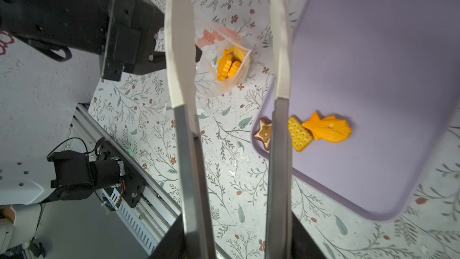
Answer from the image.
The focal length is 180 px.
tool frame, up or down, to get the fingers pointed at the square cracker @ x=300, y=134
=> In gripper coordinates, pointing straight at the square cracker @ x=300, y=134 requires the gripper to move down.
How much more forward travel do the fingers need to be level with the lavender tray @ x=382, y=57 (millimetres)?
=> In the pointing direction, the distance still to close between the jaws and the lavender tray @ x=382, y=57 is 199 millimetres.
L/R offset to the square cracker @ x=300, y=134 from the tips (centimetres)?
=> Relative to the jaws, the side-to-side position of the square cracker @ x=300, y=134 is 9.7 centimetres right.
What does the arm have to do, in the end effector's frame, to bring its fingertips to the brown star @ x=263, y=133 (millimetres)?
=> The TCP reaches the brown star @ x=263, y=133 after a tool-frame translation of 42 millimetres right, 67 millimetres down and 190 millimetres forward.
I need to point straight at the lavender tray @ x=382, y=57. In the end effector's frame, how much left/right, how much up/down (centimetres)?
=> The sideways and vertical offset from the gripper's axis to the lavender tray @ x=382, y=57 is 20.7 centimetres right and 4.6 centimetres up.
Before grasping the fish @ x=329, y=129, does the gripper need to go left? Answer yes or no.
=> no
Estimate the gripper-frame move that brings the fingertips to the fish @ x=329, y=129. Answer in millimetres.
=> The fingertips will meet the fish @ x=329, y=129 after a gripper-frame move of 131 millimetres right, 41 millimetres down and 159 millimetres forward.
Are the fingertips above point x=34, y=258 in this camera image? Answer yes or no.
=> Yes.
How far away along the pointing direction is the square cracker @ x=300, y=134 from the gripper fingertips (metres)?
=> Along the gripper's pointing direction, the square cracker @ x=300, y=134 lies ahead of the fingertips by 0.174 metres.
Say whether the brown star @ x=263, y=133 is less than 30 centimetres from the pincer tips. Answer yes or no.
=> yes
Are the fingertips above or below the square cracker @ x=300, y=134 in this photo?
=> In the photo, the fingertips are below the square cracker @ x=300, y=134.
